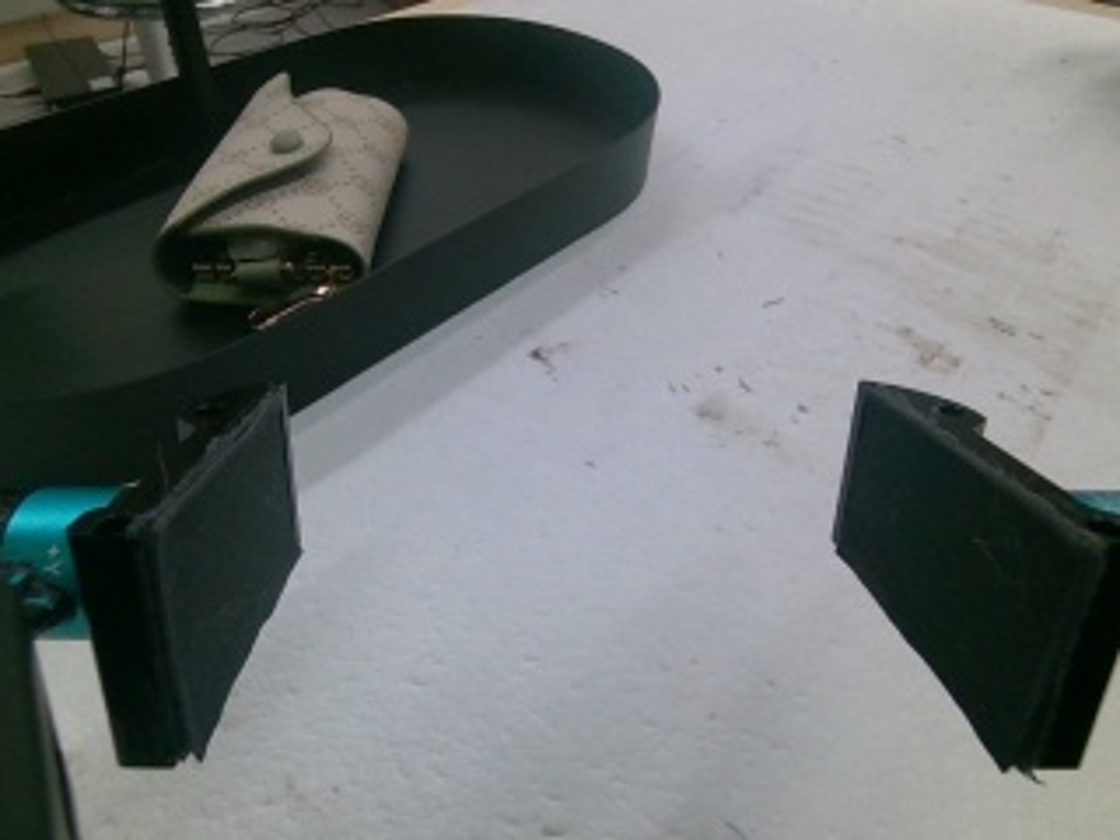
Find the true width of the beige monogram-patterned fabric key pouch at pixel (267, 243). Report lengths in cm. 5.7
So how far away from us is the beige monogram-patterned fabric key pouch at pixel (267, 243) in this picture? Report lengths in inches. 8.8
